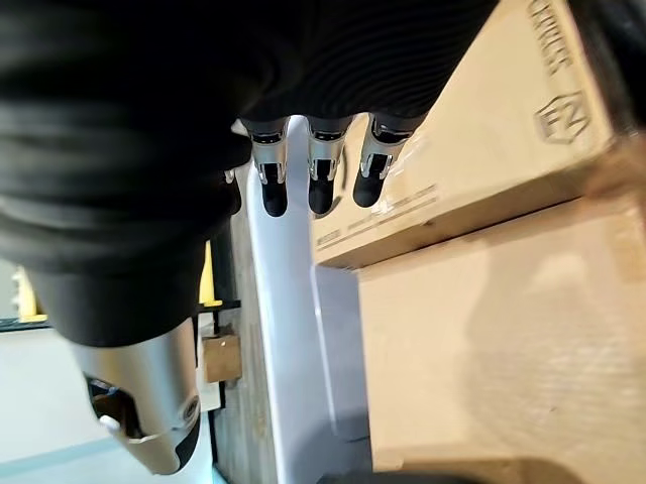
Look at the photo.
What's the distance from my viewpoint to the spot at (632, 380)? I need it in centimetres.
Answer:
Around 23.3 centimetres.
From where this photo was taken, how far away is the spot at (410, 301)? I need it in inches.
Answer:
I'd say 15.9 inches.
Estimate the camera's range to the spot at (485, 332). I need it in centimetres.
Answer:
That's 32.6 centimetres.
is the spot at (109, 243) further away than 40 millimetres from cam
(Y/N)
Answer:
Y
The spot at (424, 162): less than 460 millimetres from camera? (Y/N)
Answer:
Y
